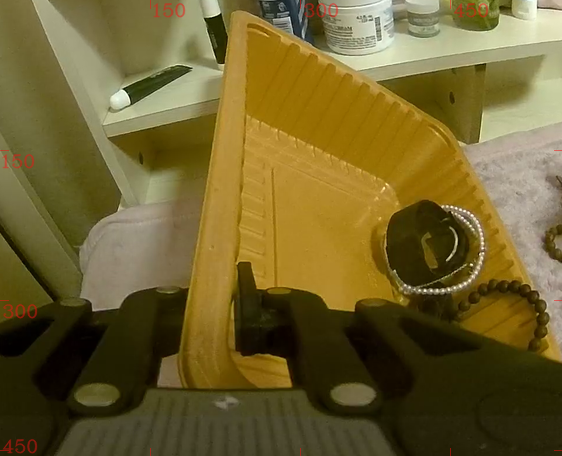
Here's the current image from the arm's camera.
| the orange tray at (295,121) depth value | 12.2in |
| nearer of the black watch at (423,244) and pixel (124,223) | the black watch at (423,244) |
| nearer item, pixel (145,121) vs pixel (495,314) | pixel (495,314) |
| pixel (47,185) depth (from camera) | 18.7in |
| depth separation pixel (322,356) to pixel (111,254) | 11.0in |
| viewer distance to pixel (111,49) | 14.2in |
